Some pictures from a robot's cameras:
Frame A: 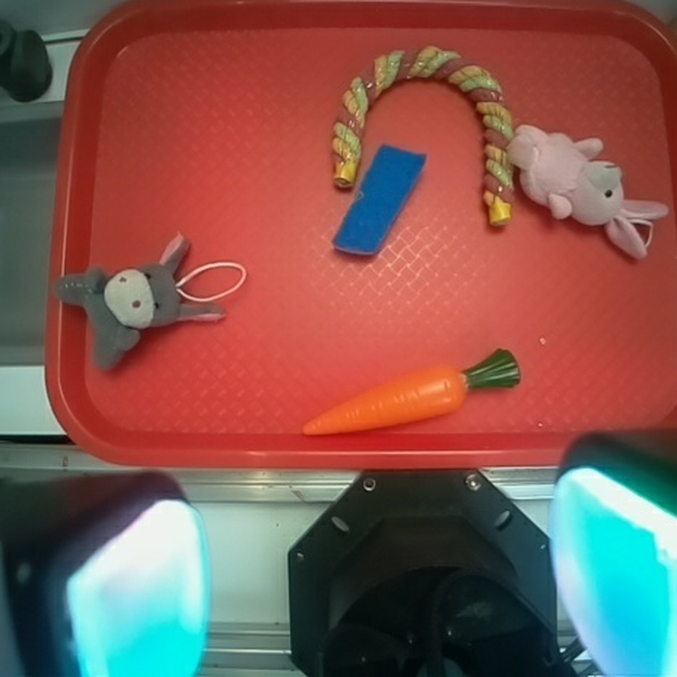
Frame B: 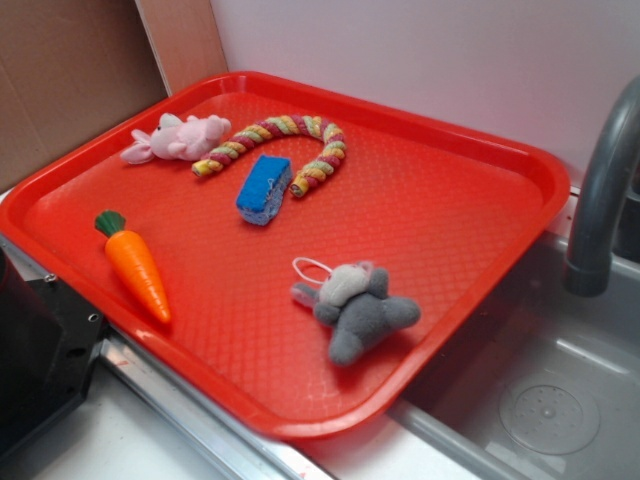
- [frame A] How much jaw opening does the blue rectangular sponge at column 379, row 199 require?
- 1.1 inches
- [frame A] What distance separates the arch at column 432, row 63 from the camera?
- 11.7 inches
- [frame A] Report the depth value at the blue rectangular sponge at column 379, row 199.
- 10.9 inches
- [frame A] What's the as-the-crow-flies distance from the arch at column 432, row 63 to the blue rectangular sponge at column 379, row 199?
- 4.0 inches
